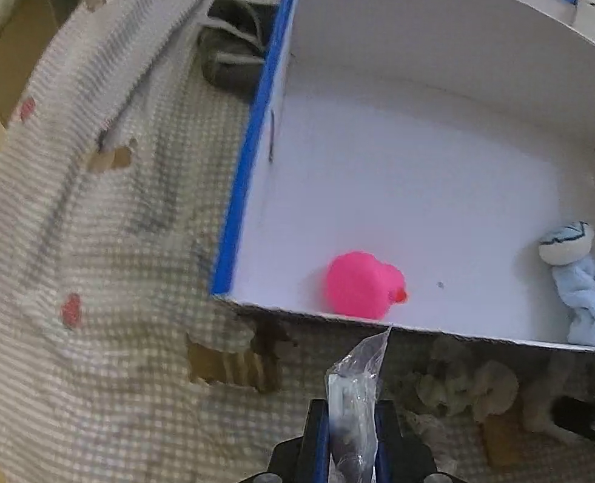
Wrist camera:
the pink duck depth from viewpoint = 21.7 cm.
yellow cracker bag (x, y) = Yellow cracker bag not found.
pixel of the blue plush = <592, 288>
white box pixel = <258, 143>
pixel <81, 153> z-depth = 27.6 cm.
